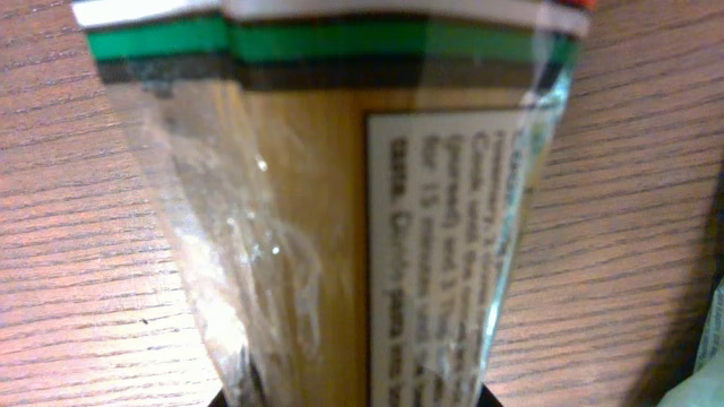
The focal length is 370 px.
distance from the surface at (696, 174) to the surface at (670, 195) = 7 mm
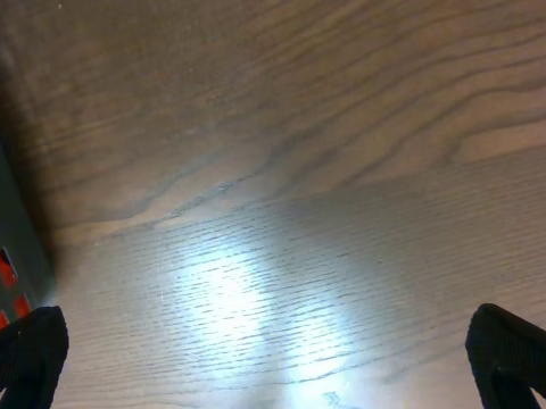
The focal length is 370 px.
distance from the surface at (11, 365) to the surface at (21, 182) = 268 mm
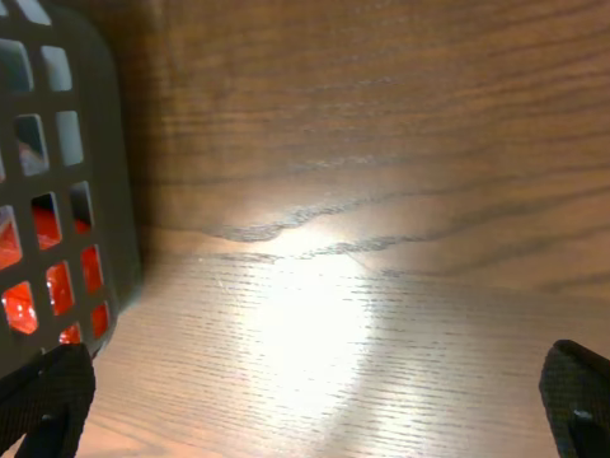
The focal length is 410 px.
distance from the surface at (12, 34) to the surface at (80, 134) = 51 mm
